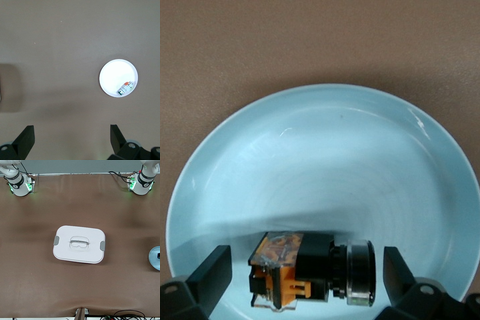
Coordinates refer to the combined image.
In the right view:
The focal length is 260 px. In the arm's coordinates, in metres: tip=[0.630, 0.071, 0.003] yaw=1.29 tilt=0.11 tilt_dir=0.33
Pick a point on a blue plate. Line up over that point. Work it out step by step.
Blue plate: at (328, 153)
Spot straight below the gripper: (307, 260)
Offset right in the picture ≈ 0.015 m
Offset up in the picture ≈ 0.069 m
Picture right, in the arm's axes = (cos(yaw), sin(yaw)) = (cos(1.29), sin(1.29)) = (0.277, 0.961)
Picture up, in the arm's axes = (-sin(yaw), cos(yaw)) = (-0.961, 0.277)
Move = offset right × picture right + offset up × picture up = 0.015 × (0.277, 0.961) + 0.069 × (-0.961, 0.277) = (-0.062, 0.034) m
Goal = tip + move = (0.630, 0.071) + (-0.062, 0.034) = (0.568, 0.105) m
Distance to move = √((-0.062)² + 0.034²) = 0.071 m
Already lined up (within 0.02 m)? 0.071 ≥ 0.02, so no
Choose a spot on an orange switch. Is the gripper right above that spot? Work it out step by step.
Orange switch: at (309, 270)
Spot straight below the gripper: (307, 260)
Offset right in the picture ≈ 0.001 m
Offset up in the picture ≈ 0.013 m (measured parallel to the ground, though from here the point appears below the landing spot)
Picture right, in the arm's axes = (cos(yaw), sin(yaw)) = (cos(1.29), sin(1.29)) = (0.277, 0.961)
Picture up, in the arm's axes = (-sin(yaw), cos(yaw)) = (-0.961, 0.277)
Move = offset right × picture right + offset up × picture up = 0.001 × (0.277, 0.961) + 0.013 × (-0.961, 0.277) = (-0.012, 0.005) m
Goal = tip + move = (0.630, 0.071) + (-0.012, 0.005) = (0.618, 0.076) m
Distance to move = √((-0.012)² + 0.005²) = 0.013 m
Lined up (within 0.02 m)? 0.013 < 0.02, so yes
